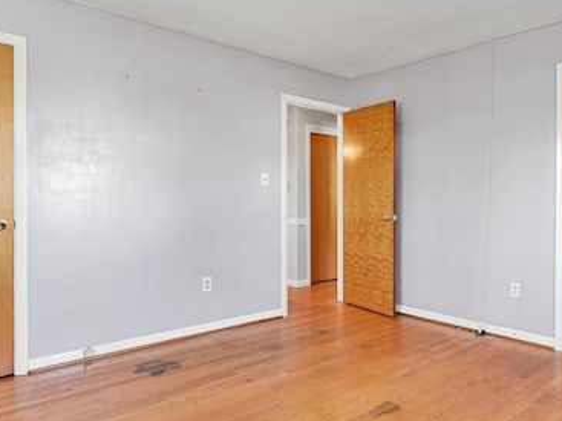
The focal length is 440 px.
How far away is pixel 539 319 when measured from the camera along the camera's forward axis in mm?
3134

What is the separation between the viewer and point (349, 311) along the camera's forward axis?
14.6ft

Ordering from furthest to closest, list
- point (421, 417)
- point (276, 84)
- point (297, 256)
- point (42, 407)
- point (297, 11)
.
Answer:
1. point (297, 256)
2. point (276, 84)
3. point (297, 11)
4. point (42, 407)
5. point (421, 417)

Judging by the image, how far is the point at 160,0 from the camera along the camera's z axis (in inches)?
124

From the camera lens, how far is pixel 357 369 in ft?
9.56

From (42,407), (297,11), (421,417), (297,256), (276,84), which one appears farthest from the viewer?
(297,256)

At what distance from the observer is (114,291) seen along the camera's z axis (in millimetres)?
3463

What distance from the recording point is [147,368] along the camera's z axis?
10.4ft

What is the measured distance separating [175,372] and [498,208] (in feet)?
8.84

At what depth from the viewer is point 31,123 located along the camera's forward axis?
10.4 feet

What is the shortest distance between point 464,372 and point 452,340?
2.16 feet

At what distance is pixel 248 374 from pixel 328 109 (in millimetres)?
2831

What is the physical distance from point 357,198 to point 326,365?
2034mm

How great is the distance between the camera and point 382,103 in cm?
433

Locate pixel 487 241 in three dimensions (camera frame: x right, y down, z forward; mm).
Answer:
(1741, 258, 3480)

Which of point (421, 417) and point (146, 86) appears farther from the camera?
point (146, 86)

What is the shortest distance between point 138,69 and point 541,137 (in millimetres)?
3098

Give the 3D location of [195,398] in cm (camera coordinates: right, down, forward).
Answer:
(-46, 106, 263)

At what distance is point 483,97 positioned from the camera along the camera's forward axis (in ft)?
11.5

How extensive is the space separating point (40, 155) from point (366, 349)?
2605 mm

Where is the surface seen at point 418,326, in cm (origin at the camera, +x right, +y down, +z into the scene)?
(124, 104, 381)

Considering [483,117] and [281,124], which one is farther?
[281,124]

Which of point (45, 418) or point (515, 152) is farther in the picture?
point (515, 152)
